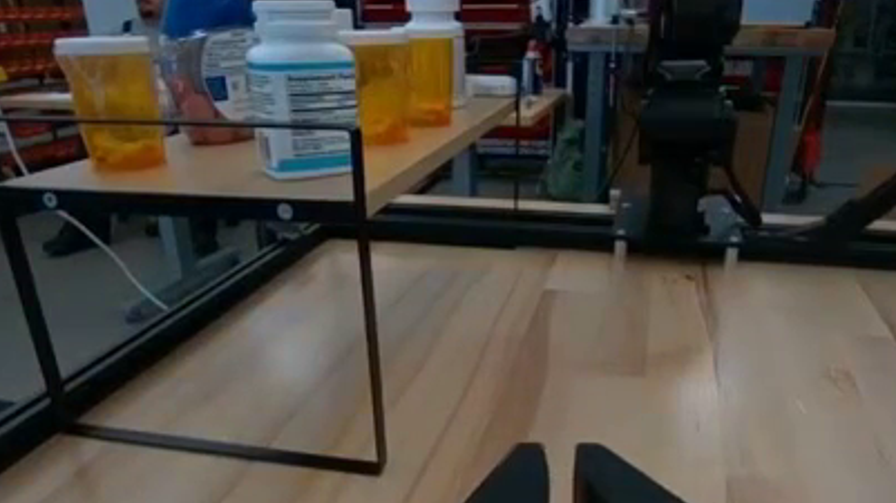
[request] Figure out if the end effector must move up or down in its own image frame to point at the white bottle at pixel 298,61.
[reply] Shift up.
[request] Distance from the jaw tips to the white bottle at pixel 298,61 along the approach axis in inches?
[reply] The white bottle at pixel 298,61 is 10.8 inches ahead.
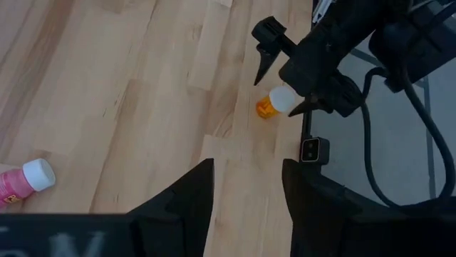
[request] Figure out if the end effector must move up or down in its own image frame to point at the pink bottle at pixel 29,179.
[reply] Shift down.
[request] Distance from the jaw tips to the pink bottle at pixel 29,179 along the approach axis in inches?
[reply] The pink bottle at pixel 29,179 is 5.6 inches ahead.
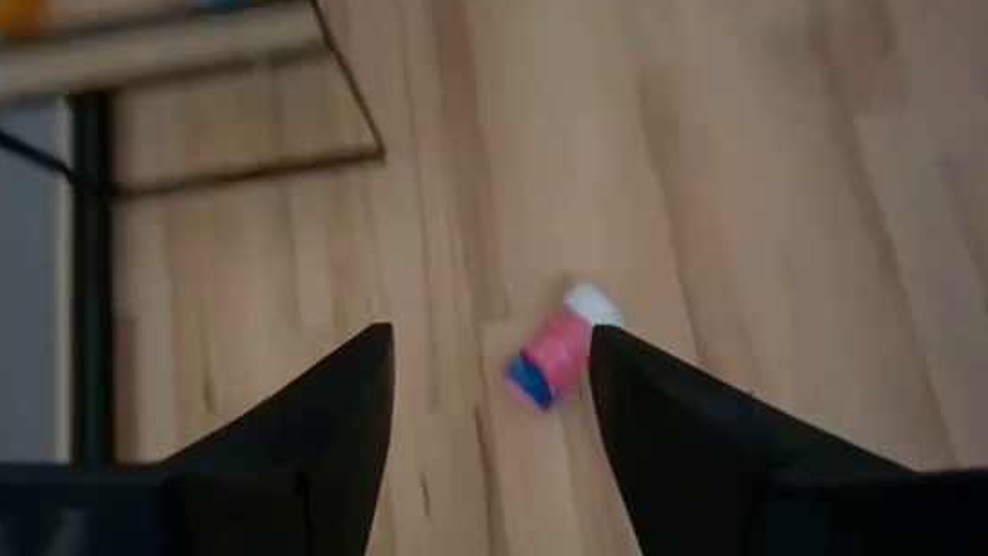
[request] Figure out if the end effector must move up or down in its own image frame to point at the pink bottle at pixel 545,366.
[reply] Shift down.
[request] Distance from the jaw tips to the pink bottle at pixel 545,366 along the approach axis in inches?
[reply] The pink bottle at pixel 545,366 is 8.1 inches ahead.
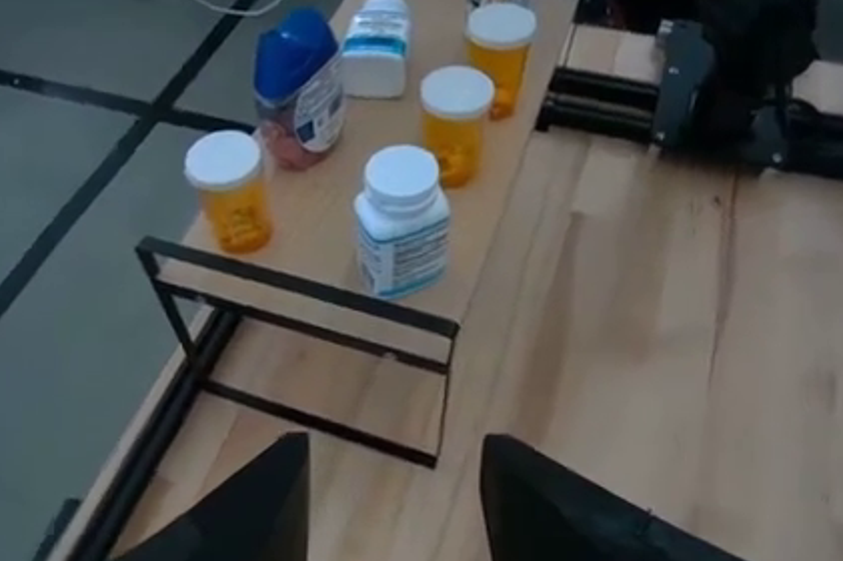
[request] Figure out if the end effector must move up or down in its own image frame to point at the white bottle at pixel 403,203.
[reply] Shift up.
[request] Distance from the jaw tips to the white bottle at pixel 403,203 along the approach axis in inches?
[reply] The white bottle at pixel 403,203 is 9.7 inches ahead.
